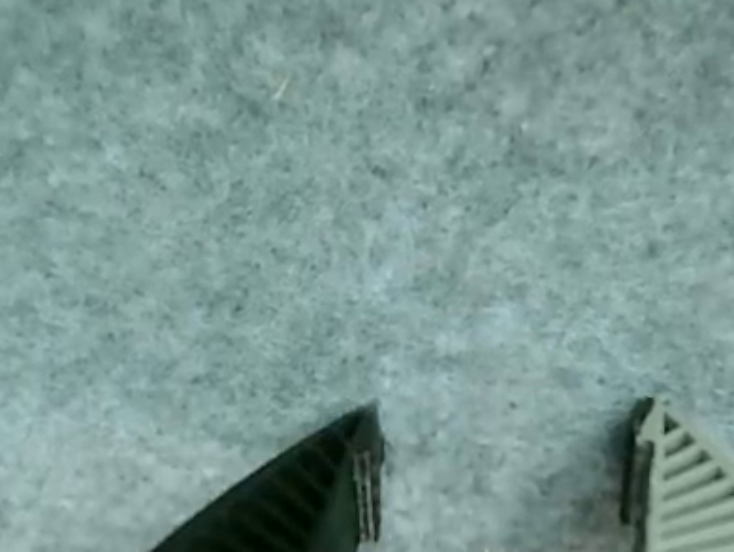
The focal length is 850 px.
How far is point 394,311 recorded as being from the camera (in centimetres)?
14.7

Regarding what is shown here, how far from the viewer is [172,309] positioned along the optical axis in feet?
0.49

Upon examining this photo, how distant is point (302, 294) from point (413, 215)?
0.02 meters

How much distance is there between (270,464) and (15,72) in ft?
0.25

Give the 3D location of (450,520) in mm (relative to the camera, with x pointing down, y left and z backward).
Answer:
(45, -15, -155)

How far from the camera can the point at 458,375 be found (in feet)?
0.49

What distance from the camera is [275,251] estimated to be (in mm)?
145

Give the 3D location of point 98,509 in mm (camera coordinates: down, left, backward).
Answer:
(43, 49, -157)

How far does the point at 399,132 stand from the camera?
14.0 cm

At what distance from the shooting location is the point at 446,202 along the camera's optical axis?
0.14m

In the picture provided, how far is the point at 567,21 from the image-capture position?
5.32 inches

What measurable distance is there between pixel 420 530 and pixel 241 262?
5.9 cm

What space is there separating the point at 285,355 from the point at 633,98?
0.07 m

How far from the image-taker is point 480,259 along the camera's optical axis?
5.66 inches

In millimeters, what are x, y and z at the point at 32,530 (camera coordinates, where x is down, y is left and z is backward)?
(47, 61, -158)

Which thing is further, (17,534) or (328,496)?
(17,534)

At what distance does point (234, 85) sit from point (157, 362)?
0.163 ft

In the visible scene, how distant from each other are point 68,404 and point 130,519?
2.4 cm

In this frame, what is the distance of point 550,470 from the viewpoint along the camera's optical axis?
0.496 feet
